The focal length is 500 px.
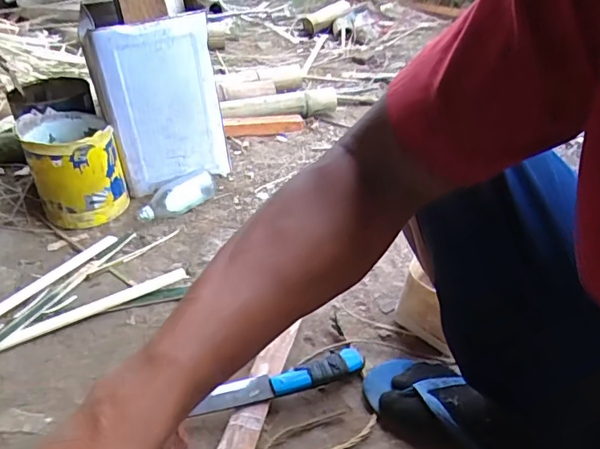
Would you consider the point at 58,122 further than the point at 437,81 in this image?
Yes

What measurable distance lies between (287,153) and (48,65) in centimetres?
95.9

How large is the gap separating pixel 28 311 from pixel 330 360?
48.5 cm

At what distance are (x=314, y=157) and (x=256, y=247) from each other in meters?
1.016

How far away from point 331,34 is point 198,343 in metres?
2.412

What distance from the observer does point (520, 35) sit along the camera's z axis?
258mm

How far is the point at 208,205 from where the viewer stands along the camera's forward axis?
1.075m

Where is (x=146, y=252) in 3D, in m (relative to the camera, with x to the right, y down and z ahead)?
(-0.285, 0.053, 0.934)

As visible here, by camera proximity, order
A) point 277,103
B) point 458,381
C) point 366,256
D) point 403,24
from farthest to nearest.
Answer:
point 403,24 → point 277,103 → point 458,381 → point 366,256

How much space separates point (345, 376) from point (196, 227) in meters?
0.465

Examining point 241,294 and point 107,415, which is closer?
point 107,415

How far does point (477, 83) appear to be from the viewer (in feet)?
0.894

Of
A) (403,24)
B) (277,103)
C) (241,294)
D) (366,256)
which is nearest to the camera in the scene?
(241,294)

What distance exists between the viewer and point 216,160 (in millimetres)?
1198

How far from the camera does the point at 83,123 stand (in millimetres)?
1026

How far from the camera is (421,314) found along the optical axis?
0.739 m

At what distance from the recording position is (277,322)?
302 millimetres

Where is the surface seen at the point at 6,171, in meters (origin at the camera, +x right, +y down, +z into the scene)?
(-0.695, -0.124, 1.195)

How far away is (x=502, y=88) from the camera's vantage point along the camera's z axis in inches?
10.56

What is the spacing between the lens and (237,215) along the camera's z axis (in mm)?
1056

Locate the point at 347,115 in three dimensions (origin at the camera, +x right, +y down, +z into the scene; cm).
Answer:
(14.9, -33.8, 157.0)

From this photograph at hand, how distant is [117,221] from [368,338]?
0.581 metres

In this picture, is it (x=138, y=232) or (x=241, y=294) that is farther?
(x=138, y=232)
